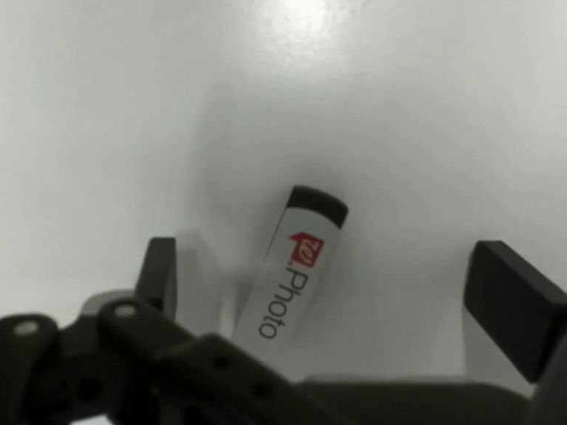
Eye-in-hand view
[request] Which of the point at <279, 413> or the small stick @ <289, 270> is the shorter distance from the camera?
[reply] The point at <279, 413>
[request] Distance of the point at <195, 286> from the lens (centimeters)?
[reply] About 18.4 cm
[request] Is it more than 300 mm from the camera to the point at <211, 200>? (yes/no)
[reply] No
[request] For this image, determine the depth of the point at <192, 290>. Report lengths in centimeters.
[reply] About 18.4 cm
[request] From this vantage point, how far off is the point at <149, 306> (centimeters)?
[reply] About 11.3 cm
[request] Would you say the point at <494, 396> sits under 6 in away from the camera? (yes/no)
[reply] Yes
